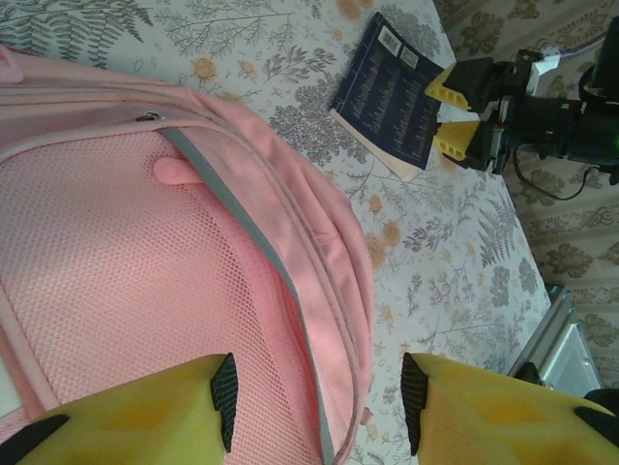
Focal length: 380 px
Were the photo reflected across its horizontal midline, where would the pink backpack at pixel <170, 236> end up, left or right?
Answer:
left
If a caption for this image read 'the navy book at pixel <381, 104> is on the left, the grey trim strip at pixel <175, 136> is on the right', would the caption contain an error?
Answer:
yes
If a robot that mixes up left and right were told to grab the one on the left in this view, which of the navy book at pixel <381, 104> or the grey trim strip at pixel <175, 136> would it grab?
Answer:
the navy book
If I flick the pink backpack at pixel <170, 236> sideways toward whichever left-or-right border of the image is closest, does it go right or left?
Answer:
left
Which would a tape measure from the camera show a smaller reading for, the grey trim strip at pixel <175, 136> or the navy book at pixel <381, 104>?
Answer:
the grey trim strip
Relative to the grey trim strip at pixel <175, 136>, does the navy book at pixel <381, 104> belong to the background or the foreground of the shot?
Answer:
the background
